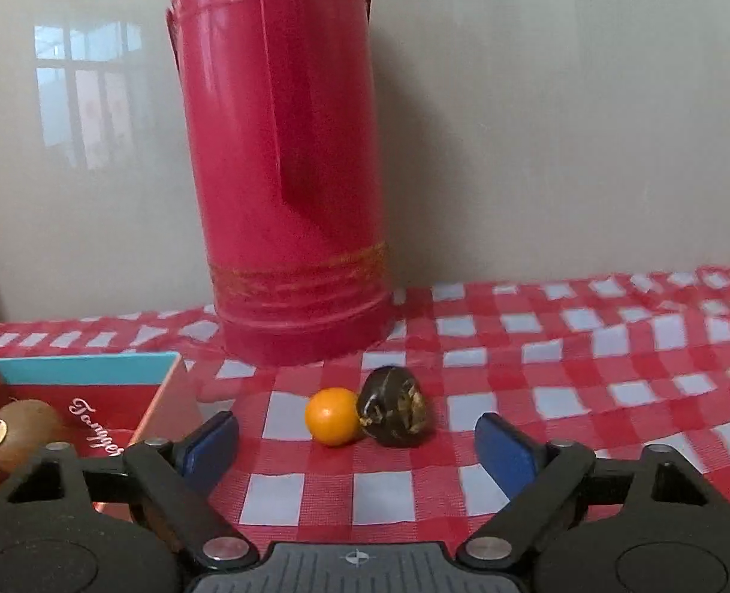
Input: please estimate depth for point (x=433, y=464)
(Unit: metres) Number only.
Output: 0.224
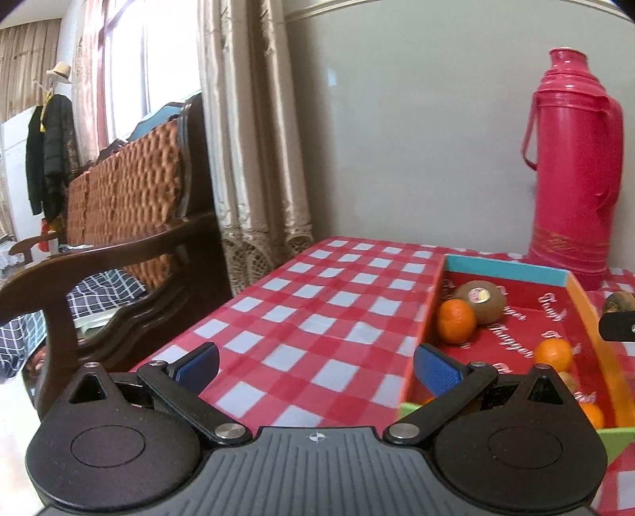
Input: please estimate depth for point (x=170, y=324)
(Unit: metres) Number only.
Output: 0.640
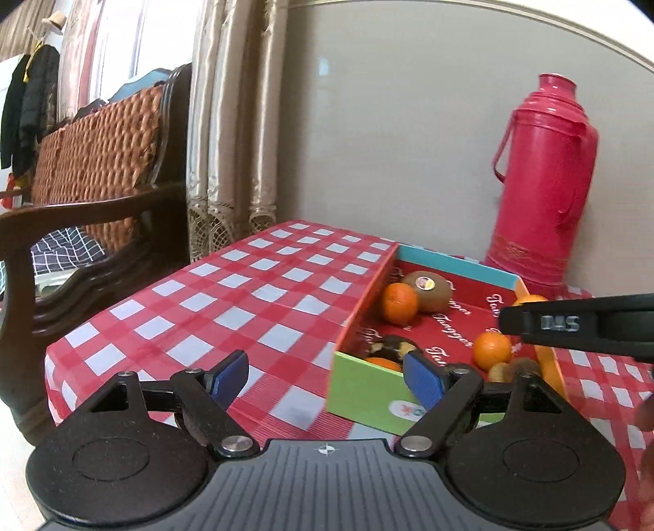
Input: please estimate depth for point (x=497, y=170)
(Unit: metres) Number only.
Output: 0.471
